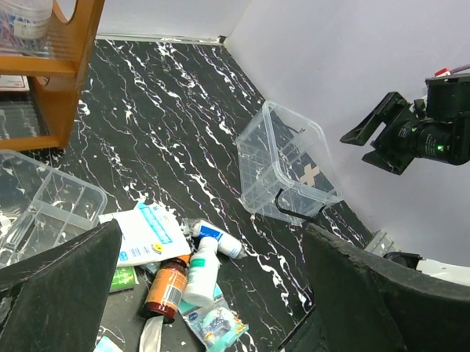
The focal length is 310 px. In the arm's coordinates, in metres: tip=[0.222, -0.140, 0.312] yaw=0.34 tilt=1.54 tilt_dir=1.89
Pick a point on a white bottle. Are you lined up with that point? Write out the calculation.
White bottle: at (204, 264)
Where the gripper would land if it went straight down: (79, 342)
Gap right in the image ≈ 0.137 m
Gap up in the image ≈ 0.112 m
Image right, in the arm's axes = (cos(yaw), sin(yaw)) = (cos(0.34), sin(0.34)) = (0.943, 0.333)
Image up, in the arm's axes = (-sin(yaw), cos(yaw)) = (-0.333, 0.943)
Move = gap right · image right + gap up · image up = 0.137 · (0.943, 0.333) + 0.112 · (-0.333, 0.943) = (0.092, 0.151) m
New position = tip + move = (0.222, -0.140) + (0.092, 0.151) = (0.314, 0.011) m
Length of the move = √(0.092² + 0.151²) = 0.177 m
Lined up (within 0.02 m)? 0.177 ≥ 0.02, so no
